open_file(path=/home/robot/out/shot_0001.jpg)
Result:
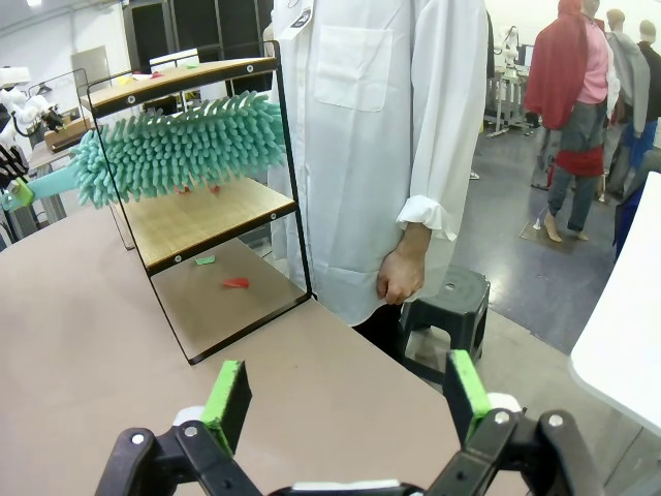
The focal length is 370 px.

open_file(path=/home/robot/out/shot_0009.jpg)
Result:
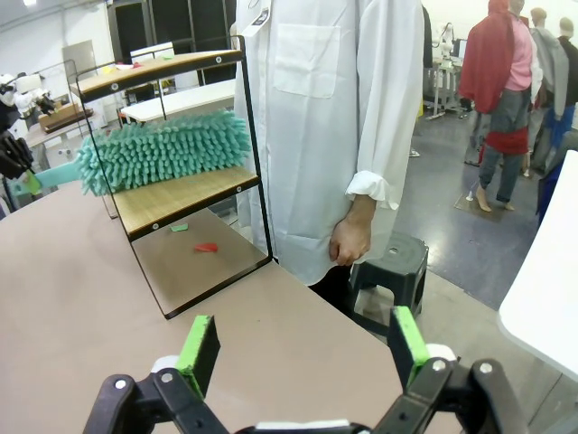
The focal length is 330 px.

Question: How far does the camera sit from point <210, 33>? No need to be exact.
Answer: 6.09 m.

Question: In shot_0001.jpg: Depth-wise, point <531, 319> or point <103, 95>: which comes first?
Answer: Point <103, 95>.

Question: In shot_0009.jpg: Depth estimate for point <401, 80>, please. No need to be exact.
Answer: 0.49 m.

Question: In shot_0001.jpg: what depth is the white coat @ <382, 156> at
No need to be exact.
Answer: 0.58 m.

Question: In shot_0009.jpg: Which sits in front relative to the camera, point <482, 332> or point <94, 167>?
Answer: Point <94, 167>.

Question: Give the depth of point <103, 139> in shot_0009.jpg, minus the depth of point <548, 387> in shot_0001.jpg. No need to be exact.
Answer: -0.80 m.

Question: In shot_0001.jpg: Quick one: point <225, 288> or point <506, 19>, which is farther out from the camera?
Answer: Point <506, 19>.

